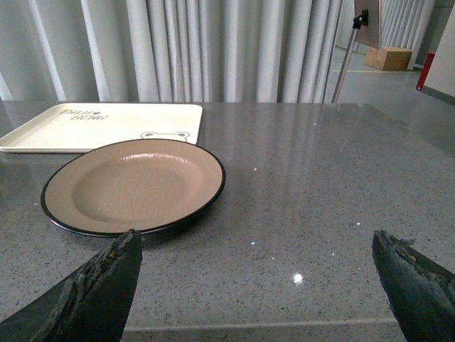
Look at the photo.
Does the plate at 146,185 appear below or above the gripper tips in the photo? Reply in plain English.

The plate at 146,185 appears above the gripper tips in the photo.

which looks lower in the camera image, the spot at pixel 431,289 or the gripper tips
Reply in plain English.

The spot at pixel 431,289 is lower in the camera image.

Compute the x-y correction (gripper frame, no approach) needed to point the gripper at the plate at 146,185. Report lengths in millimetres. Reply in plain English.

The alignment correction needed for the plate at 146,185 in the gripper's frame is 126 mm left and 148 mm down.

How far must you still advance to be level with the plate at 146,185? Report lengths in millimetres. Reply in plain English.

The plate at 146,185 lies ahead of the gripper tips, along the gripper axis, by 268 mm.

